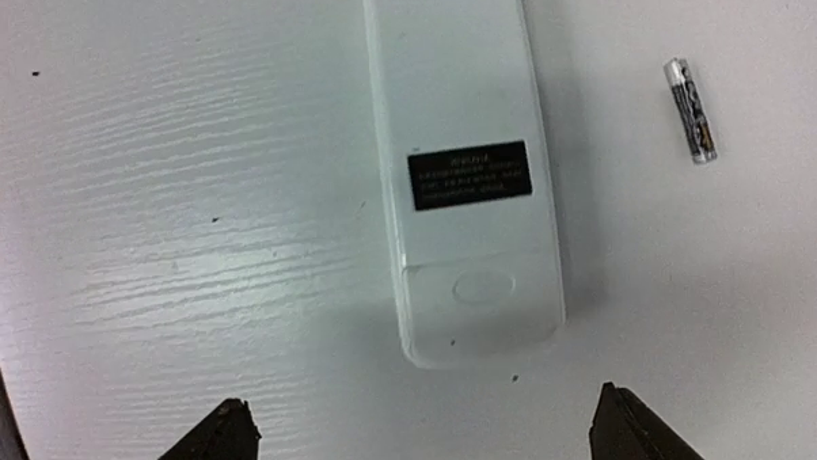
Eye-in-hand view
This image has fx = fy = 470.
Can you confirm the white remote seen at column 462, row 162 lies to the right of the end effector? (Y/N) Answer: Y.
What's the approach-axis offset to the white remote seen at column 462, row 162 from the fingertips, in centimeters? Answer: 7.0 cm from the fingertips.
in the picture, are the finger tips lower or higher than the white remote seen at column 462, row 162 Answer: In the picture, the finger tips appear lower than the white remote seen at column 462, row 162.
